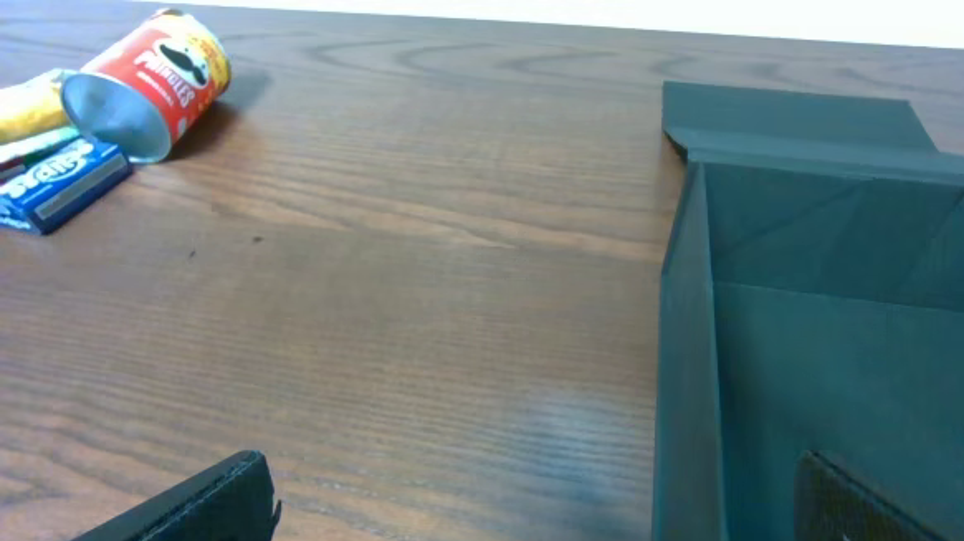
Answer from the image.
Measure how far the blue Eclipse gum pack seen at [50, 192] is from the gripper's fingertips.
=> ~39.1 cm
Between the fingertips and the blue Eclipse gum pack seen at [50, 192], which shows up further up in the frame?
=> the blue Eclipse gum pack seen at [50, 192]
